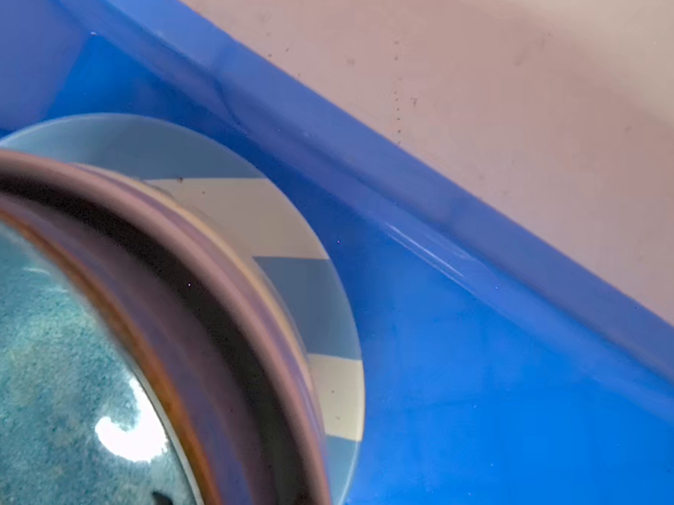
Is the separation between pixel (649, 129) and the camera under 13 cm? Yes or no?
No
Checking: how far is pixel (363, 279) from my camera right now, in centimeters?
It's 23.3 cm away.
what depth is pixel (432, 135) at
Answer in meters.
Somewhere near 0.235 m.
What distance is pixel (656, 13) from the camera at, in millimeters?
I'd say 237 mm.
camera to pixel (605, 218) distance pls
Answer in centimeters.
About 24.1 cm.
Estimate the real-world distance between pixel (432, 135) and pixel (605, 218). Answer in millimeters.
Roughly 78 mm in a straight line.
